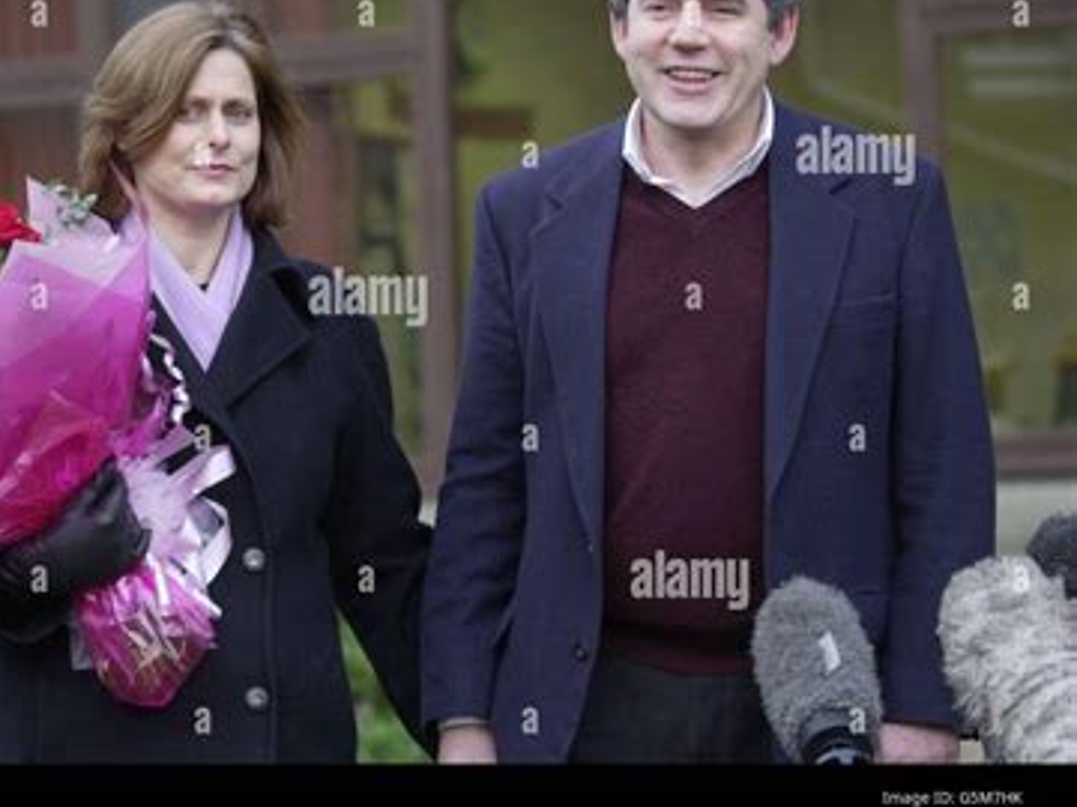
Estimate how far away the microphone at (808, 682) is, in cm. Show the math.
Opposite edges: (796, 576), (833, 763)
Real size across the view ≈ 19.8 cm
Size in pixels = √((833 − 796)² + (763 − 576)²) = 191 px
Focal length ≈ 5950 px
Depth = focal length × real size ÷ size in pixels = 5950 × 19.8 ÷ 191 = 616.8 cm
